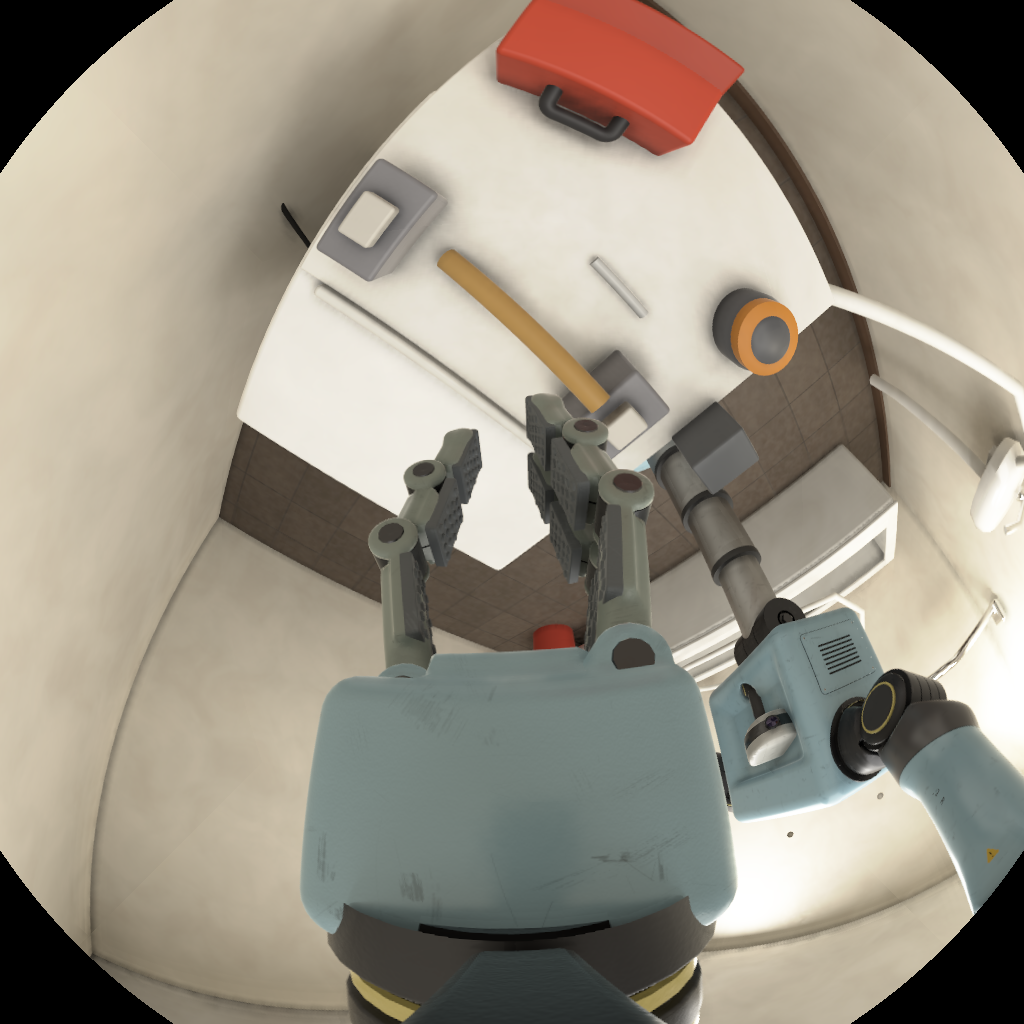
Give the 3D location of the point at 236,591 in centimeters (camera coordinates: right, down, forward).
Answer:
(-154.5, 44.6, 164.1)

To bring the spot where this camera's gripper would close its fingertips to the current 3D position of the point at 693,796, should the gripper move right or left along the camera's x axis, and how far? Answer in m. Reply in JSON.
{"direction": "right", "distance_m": 0.029}

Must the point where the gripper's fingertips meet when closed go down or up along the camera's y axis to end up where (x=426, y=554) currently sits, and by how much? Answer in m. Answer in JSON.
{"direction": "down", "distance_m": 0.035}

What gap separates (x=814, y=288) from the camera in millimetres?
362

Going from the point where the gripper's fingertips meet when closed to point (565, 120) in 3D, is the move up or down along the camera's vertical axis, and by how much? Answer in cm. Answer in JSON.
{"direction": "up", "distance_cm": 39.6}

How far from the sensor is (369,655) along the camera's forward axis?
204.8cm

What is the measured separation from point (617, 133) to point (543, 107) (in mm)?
84

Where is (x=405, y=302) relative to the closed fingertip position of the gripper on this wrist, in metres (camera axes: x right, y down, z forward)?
(-0.134, -0.247, 0.266)

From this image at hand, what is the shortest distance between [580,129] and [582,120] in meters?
0.012

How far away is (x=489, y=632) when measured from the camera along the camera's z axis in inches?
102.80

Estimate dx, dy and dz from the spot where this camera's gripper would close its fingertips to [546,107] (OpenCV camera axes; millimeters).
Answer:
(40, -405, 76)

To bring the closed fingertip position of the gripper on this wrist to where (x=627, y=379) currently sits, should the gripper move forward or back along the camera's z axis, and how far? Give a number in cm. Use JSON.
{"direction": "forward", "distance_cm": 25.9}

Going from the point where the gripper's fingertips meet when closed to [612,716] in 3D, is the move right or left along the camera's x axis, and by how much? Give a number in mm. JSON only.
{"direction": "right", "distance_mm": 18}

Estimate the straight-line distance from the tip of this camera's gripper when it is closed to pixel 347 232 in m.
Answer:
0.312

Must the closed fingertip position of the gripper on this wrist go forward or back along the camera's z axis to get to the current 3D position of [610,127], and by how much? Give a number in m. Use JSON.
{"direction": "forward", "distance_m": 0.087}

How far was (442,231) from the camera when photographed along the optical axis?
35.0cm

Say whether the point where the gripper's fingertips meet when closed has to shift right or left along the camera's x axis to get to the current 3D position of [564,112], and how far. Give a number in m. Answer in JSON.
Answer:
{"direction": "right", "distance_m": 0.059}

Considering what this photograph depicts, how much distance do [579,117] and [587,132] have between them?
0.068ft

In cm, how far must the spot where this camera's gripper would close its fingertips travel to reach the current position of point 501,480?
47.8

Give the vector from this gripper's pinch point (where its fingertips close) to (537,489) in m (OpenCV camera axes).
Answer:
(0.013, 0.013, 0.002)
